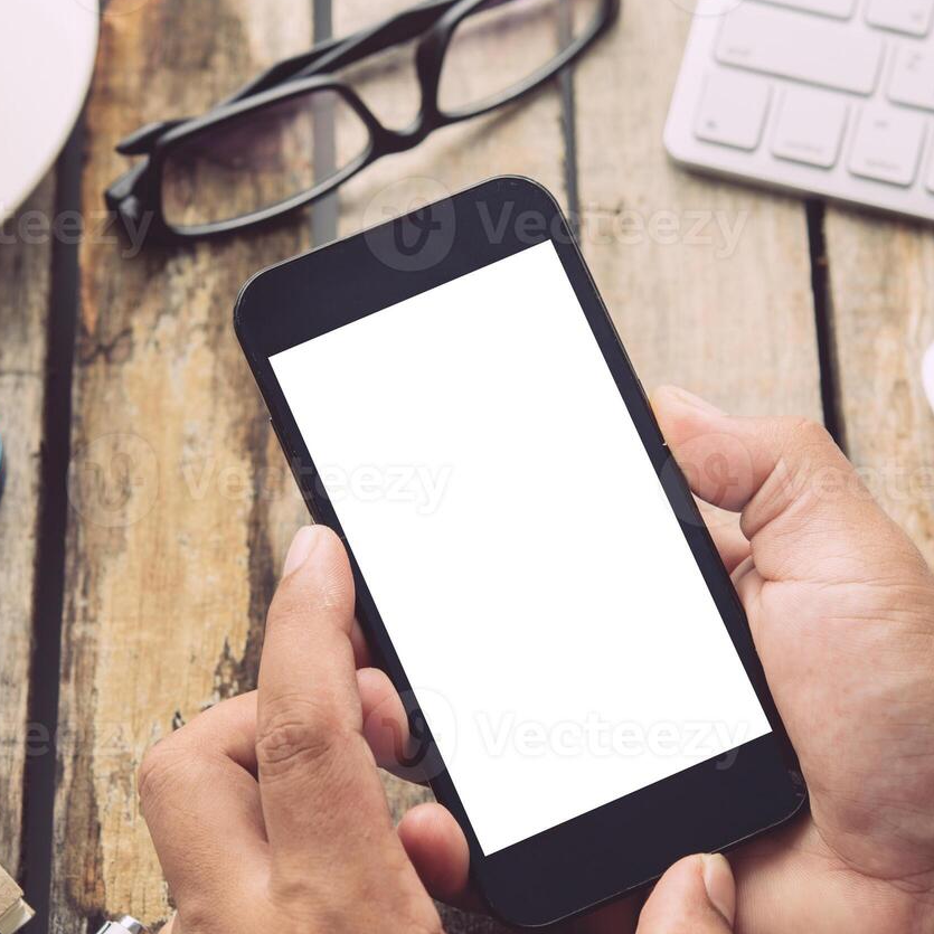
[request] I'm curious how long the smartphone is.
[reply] 5.6 inches
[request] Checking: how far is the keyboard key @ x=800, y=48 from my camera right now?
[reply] 15.1 inches
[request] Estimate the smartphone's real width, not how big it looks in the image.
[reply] 2.8 inches
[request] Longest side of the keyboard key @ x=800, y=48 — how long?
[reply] 1.5 inches
